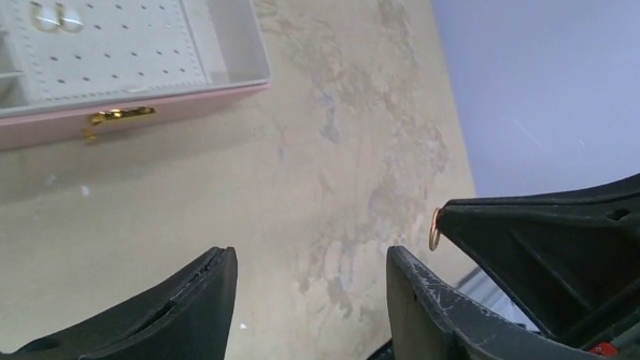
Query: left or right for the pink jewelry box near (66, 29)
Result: left
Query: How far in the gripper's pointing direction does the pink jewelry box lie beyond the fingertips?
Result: 0.14 m
